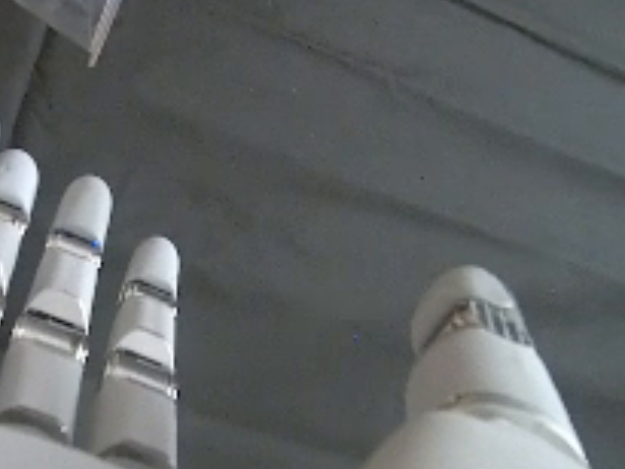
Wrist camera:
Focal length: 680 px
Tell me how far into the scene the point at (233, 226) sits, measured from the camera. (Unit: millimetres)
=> 554
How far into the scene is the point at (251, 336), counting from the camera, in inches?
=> 21.9
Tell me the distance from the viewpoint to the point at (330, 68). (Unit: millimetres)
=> 602
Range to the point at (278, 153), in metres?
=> 0.576
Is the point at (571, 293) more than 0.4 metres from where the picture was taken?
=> Yes.
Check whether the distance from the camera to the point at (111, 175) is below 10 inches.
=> No.
